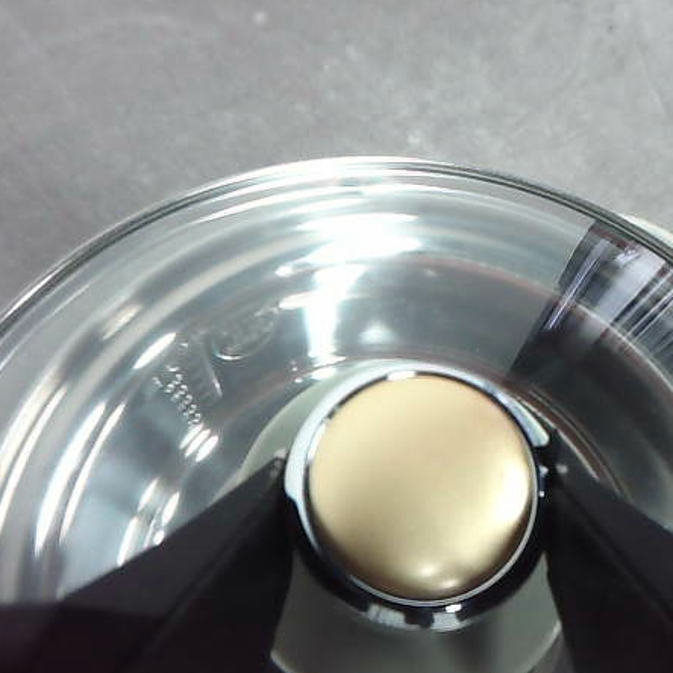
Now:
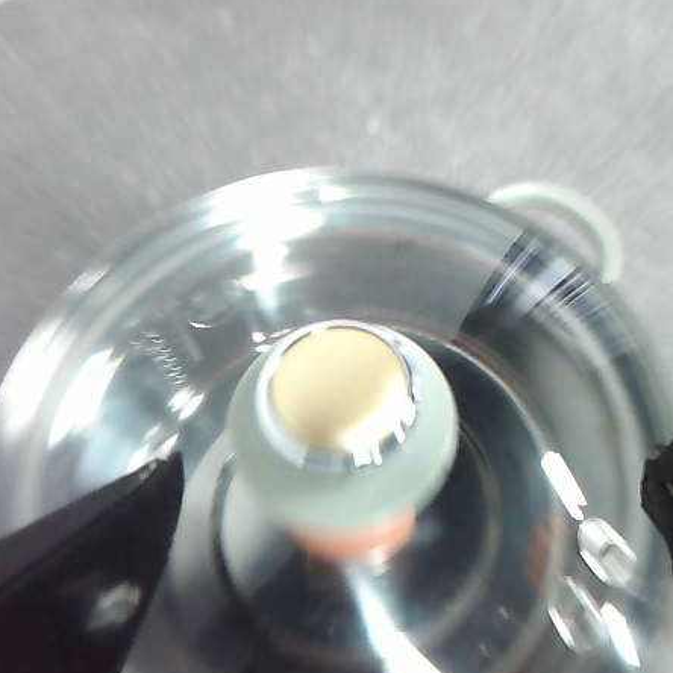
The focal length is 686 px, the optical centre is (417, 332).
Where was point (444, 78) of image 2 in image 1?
[492, 92]
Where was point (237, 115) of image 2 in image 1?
[268, 119]
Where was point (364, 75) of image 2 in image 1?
[406, 84]
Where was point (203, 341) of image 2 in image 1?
[228, 374]
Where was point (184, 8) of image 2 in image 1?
[216, 3]
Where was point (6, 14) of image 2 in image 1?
out of view
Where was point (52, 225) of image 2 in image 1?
[59, 225]
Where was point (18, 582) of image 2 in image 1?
on the gripper
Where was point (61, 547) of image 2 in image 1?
on the gripper
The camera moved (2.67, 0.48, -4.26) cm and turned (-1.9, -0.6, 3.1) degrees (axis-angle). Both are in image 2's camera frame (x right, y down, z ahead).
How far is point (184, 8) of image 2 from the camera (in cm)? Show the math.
In image 1: (216, 3)
Lens distortion: small
With the camera's turn undone = (216, 3) rotated by (1.9, 0.6, -3.1) degrees = (202, -13)
Disparity in y = -13 - 8 = -21 px
Pixels from centre = -13 - 332 = -345 px
Depth = (focal length · move down - pixels from centre · move ahead) / disparity = (686 · 0.48 - (-345) · (-4.26)) / (-21) = (329.28 - 1469.7) / (-21) = -1140.42 / (-21) = 54.3 cm
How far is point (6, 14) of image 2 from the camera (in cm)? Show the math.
In image 1: out of view, so can't triangulate
Estimated depth ≈ 52.5 cm
